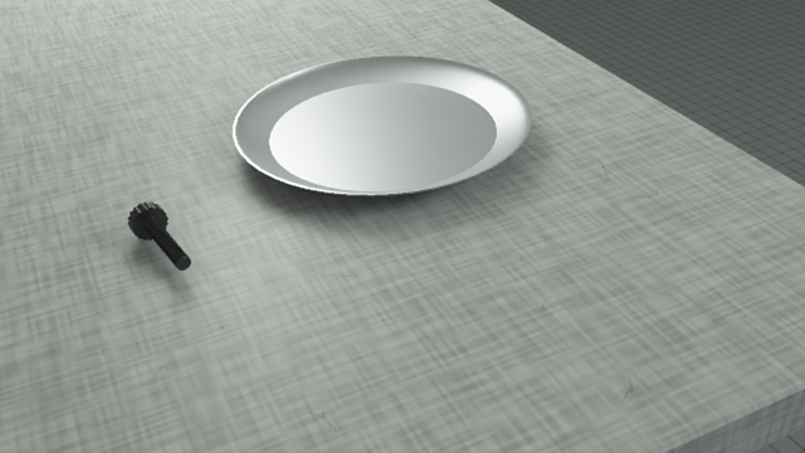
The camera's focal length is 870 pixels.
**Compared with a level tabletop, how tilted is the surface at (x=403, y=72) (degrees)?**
25

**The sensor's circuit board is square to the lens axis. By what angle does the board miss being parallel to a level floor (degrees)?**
56

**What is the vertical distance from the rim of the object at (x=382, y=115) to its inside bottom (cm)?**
1

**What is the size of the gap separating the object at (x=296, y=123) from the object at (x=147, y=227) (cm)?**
6

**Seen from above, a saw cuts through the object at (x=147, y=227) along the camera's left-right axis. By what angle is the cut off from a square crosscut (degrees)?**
33

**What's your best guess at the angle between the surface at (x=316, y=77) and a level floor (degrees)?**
30

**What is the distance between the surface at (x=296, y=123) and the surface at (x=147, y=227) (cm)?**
14

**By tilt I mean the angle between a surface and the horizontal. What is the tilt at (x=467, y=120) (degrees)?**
0

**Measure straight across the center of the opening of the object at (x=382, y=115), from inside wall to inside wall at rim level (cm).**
18

